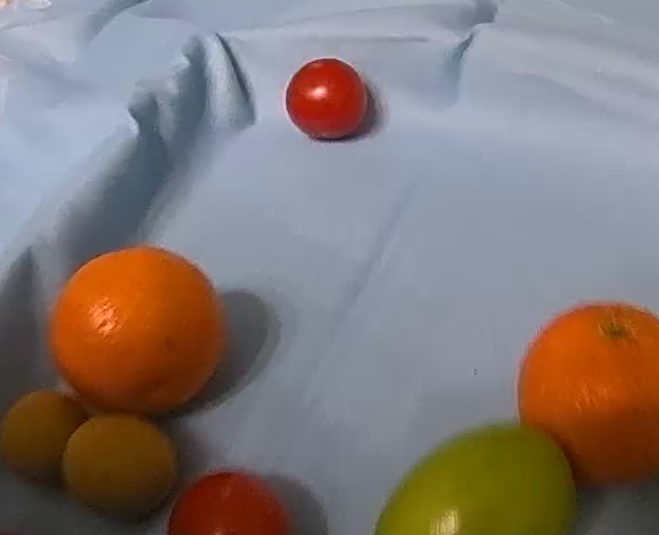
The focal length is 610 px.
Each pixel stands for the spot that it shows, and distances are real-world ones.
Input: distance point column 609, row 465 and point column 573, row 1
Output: It's about 27.7 cm.
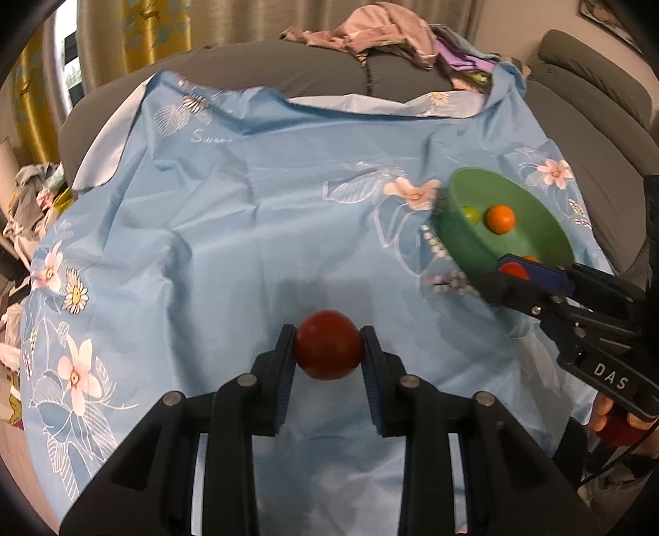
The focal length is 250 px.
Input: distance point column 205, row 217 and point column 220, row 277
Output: It's about 7.3 cm.
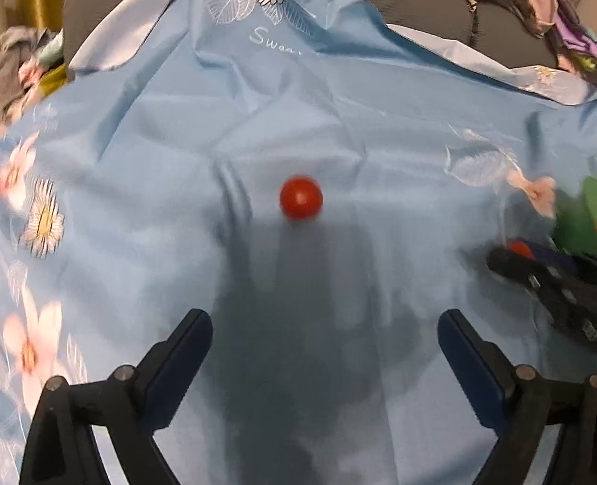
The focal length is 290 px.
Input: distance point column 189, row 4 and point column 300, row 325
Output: It's about 42.9 cm.
